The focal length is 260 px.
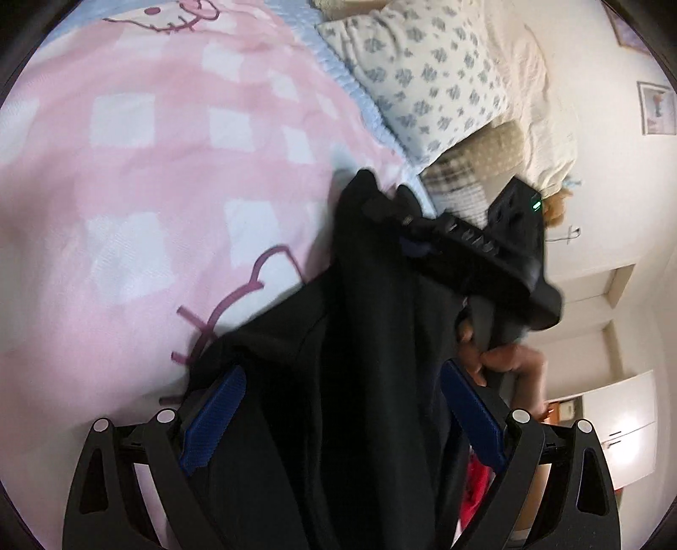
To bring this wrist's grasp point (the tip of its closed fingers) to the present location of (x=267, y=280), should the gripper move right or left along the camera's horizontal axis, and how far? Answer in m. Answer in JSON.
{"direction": "left", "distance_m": 0.036}

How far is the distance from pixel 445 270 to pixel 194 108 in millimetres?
180

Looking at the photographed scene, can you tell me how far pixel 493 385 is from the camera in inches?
5.86

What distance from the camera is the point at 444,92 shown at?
37.8 centimetres

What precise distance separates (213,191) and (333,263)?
90 mm

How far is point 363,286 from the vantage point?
0.15m

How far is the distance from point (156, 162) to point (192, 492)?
4.51 inches

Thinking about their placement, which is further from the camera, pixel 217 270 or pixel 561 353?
pixel 561 353

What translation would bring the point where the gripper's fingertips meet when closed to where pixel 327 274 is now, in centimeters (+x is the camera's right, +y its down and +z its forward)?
(-0.8, -4.7, 2.8)

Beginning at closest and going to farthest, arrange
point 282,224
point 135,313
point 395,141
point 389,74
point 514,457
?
point 514,457 → point 135,313 → point 282,224 → point 389,74 → point 395,141

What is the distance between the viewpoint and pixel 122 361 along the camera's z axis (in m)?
0.06

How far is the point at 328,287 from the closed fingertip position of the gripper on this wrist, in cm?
4.6

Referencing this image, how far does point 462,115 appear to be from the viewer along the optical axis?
0.43m

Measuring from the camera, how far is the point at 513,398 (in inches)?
5.54

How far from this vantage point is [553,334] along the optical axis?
6.331ft

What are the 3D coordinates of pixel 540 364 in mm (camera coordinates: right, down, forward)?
(131, 47, 134)

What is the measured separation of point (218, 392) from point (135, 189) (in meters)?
0.08

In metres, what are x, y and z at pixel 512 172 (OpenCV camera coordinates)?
(0.469, -0.336, 0.563)

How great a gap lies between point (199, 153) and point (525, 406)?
9.33 inches

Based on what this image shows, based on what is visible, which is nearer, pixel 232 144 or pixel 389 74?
pixel 232 144

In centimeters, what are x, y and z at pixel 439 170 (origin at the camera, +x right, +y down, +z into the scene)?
(24.9, -31.4, 59.0)

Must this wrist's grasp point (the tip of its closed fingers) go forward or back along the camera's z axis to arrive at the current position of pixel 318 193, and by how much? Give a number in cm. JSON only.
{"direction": "forward", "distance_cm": 5.0}

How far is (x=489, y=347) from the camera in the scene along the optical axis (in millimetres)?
161

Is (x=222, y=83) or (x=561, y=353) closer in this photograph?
(x=222, y=83)

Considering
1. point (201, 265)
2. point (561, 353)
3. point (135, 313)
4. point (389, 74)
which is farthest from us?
point (561, 353)

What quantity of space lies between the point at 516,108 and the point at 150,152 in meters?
0.90

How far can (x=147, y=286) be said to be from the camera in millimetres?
75
